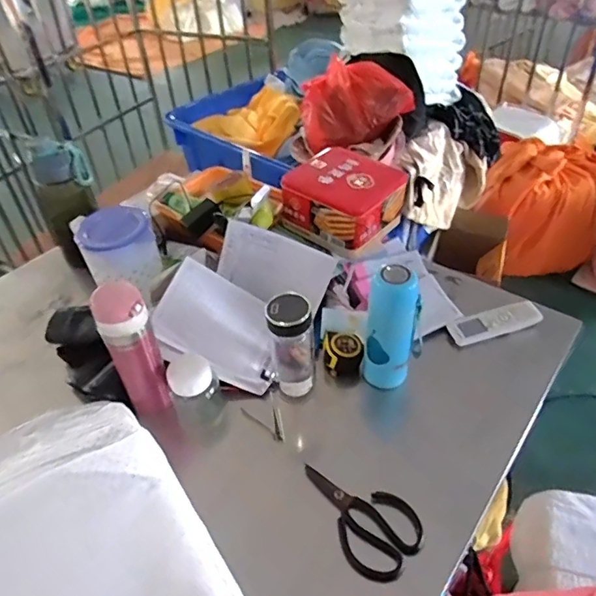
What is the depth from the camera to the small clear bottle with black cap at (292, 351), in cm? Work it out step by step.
Edges: (285, 292), (302, 397)
Physical size parallel to the image plane ≈ 15.9 cm
Size in the image = √((302 − 285)² + (397 − 292)²) = 106 px
Focal length ≈ 500 px
Depth = focal length × physical size / size in the image = 500 × 15.9 / 106 = 75.0 cm
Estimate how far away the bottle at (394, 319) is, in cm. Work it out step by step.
Edges: (398, 264), (386, 389)
Physical size parallel to the image plane ≈ 18.9 cm
Size in the image = √((398 − 386)² + (389 − 264)²) = 126 px
Depth = focal length × physical size / size in the image = 500 × 18.9 / 126 = 75.0 cm
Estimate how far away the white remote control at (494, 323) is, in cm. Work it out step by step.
Edges: (450, 336), (539, 310)
Physical size parallel to the image plane ≈ 16.3 cm
Size in the image = √((539 − 450)² + (336 − 310)²) = 93 px
Depth = focal length × physical size / size in the image = 500 × 16.3 / 93 = 87.6 cm
